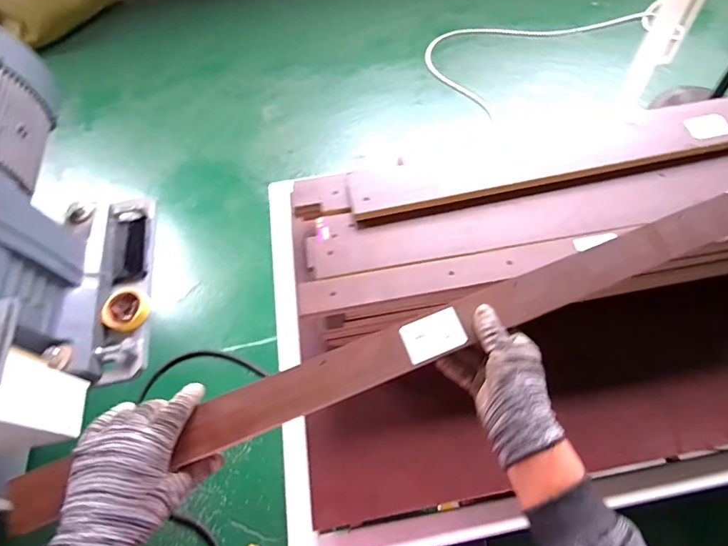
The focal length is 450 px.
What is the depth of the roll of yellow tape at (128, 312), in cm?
99.7
